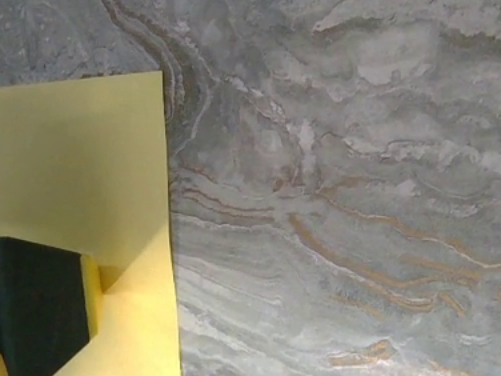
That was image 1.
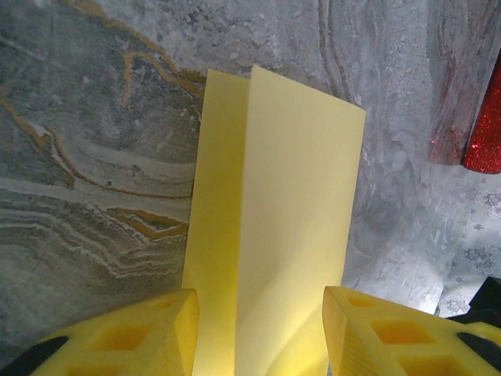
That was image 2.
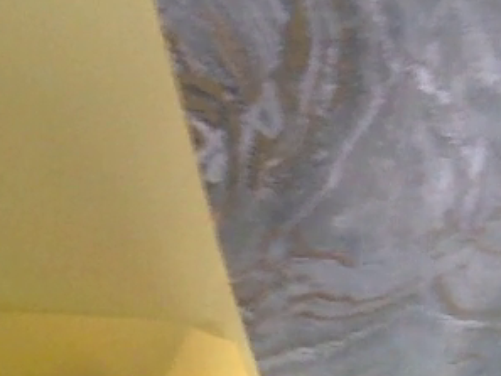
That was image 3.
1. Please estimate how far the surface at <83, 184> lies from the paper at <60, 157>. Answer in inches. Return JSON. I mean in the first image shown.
{"result_in": 0.8}
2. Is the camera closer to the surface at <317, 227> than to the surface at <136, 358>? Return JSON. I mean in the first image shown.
{"result": true}
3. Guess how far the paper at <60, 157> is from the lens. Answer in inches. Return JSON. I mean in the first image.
{"result_in": 9.9}
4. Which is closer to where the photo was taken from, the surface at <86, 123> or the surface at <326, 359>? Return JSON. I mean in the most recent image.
{"result": "surface at <86, 123>"}
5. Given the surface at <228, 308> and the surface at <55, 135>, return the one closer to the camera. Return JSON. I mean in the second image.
{"result": "surface at <55, 135>"}
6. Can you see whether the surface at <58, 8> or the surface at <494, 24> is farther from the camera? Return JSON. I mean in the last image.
{"result": "surface at <494, 24>"}
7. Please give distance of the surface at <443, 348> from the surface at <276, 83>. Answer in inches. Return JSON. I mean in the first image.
{"result_in": 3.7}
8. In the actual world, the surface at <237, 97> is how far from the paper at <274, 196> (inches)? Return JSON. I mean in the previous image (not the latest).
{"result_in": 1.4}
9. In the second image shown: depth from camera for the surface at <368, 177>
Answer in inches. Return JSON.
{"result_in": 6.9}
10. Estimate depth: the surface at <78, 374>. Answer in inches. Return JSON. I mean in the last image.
{"result_in": 3.4}
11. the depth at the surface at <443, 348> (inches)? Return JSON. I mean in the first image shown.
{"result_in": 5.8}
